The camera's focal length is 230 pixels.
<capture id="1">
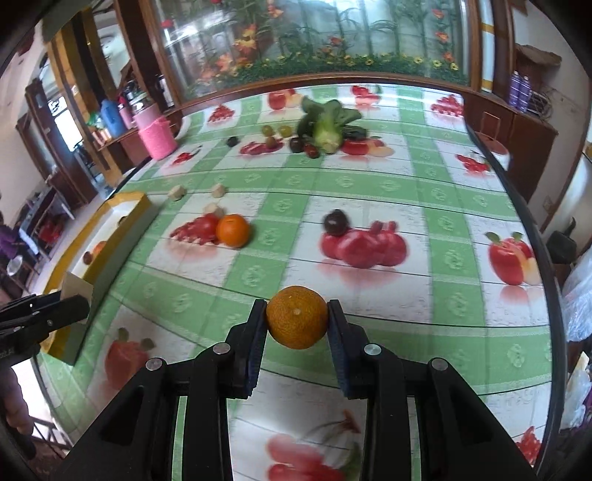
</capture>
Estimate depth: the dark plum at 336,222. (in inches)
8.5
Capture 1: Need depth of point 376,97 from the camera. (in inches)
15.4
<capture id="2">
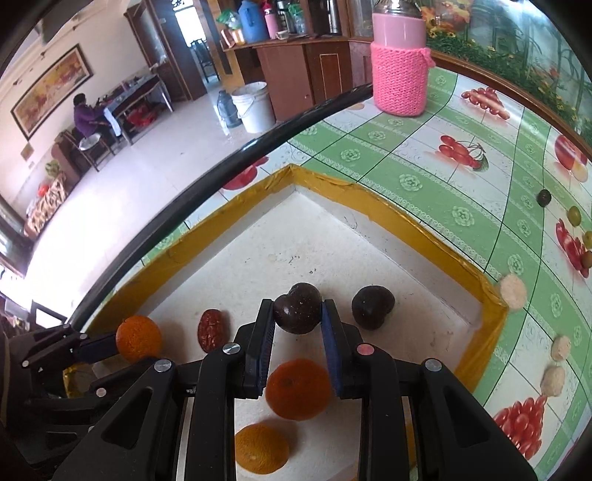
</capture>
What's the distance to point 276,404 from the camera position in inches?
3.7
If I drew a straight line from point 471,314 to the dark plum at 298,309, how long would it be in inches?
4.2
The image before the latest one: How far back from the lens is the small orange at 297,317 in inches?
3.9
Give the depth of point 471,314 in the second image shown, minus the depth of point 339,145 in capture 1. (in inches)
-8.7
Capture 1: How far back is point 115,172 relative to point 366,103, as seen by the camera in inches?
48.5
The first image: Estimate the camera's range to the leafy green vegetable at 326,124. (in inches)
12.5
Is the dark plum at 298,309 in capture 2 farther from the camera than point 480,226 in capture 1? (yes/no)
No
